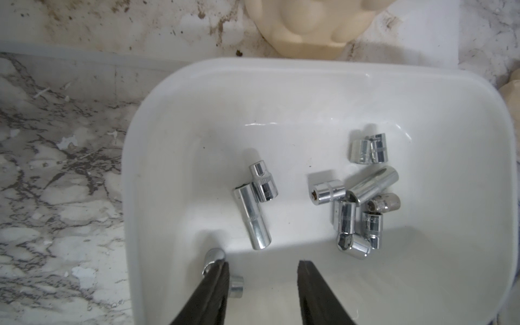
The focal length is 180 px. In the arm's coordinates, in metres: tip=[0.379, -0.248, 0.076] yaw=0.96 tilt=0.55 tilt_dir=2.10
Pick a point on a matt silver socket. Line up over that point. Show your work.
Matt silver socket: pixel (266, 190)
Going straight down, the gripper lands at: (245, 232)
Error right in the image ≈ 0.014 m
Error up in the image ≈ 0.033 m
Image right, in the arm's axes = (cos(yaw), sin(yaw)) = (cos(0.96), sin(0.96)) = (0.574, 0.819)
Image up, in the arm's axes = (-sin(yaw), cos(yaw)) = (-0.819, 0.574)
Move = error right × image right + error up × image up = 0.014 × (0.574, 0.819) + 0.033 × (-0.819, 0.574) = (-0.019, 0.030) m
Goal = tip + move = (0.379, -0.248) + (-0.019, 0.030) = (0.360, -0.218) m
Length of the move = √((-0.019)² + 0.030²) = 0.036 m
Lined up already (within 0.02 m)? 0.036 ≥ 0.02, so no
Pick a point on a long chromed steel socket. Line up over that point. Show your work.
Long chromed steel socket: pixel (244, 194)
Going straight down, the gripper lands at: (245, 232)
Error right in the image ≈ -0.002 m
Error up in the image ≈ 0.030 m
Image right, in the arm's axes = (cos(yaw), sin(yaw)) = (cos(0.96), sin(0.96)) = (0.574, 0.819)
Image up, in the arm's axes = (-sin(yaw), cos(yaw)) = (-0.819, 0.574)
Move = error right × image right + error up × image up = -0.002 × (0.574, 0.819) + 0.030 × (-0.819, 0.574) = (-0.026, 0.016) m
Goal = tip + move = (0.379, -0.248) + (-0.026, 0.016) = (0.353, -0.232) m
Length of the move = √((-0.026)² + 0.016²) = 0.031 m
Lined up already (within 0.02 m)? 0.031 ≥ 0.02, so no
